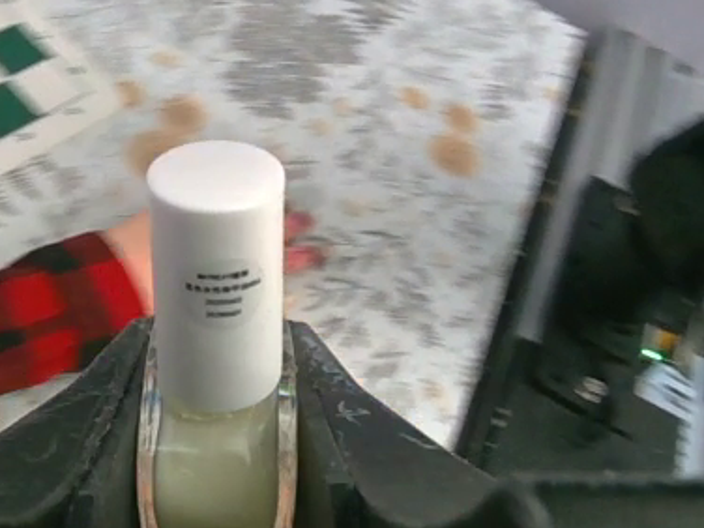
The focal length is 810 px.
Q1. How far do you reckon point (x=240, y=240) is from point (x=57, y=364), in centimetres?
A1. About 31.6 centimeters apart.

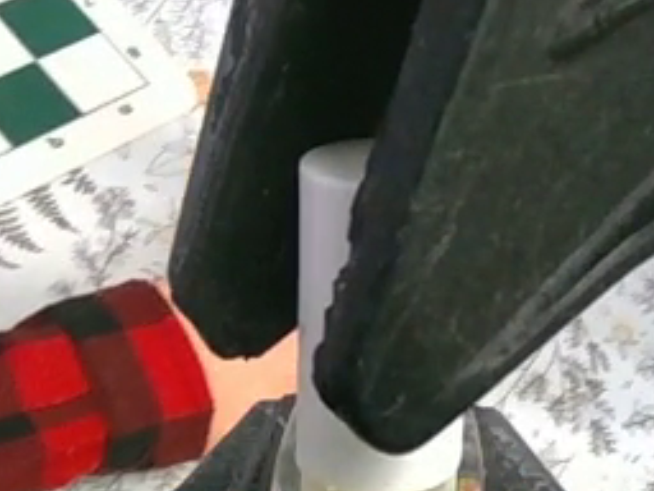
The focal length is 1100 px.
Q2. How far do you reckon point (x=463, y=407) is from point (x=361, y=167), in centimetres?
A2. About 2.3 centimeters apart.

